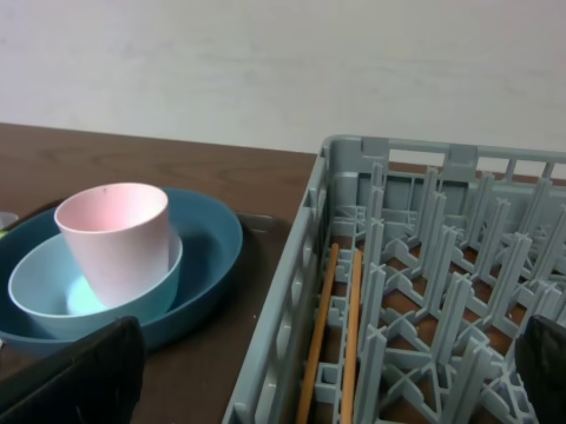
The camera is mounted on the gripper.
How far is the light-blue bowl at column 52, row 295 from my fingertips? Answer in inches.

11 inches

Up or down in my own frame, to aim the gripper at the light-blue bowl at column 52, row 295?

down

